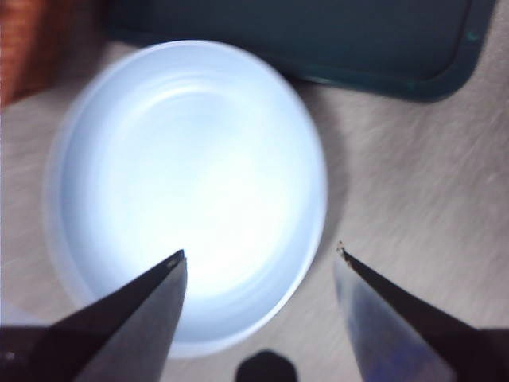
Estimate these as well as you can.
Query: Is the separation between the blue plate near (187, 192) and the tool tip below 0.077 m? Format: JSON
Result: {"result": false}
